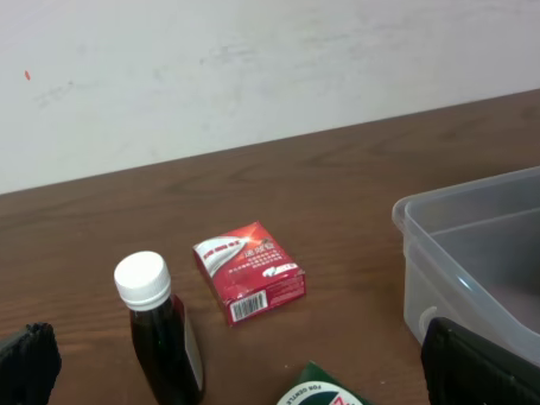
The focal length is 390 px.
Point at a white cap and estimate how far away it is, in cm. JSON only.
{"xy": [141, 274], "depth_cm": 22.0}
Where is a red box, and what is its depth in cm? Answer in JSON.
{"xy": [253, 273], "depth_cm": 31.7}
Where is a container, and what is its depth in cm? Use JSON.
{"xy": [506, 233], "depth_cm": 27.9}
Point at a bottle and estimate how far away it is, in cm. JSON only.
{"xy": [165, 347], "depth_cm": 23.1}
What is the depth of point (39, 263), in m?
0.432
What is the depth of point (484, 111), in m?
0.598
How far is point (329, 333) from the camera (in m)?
0.295
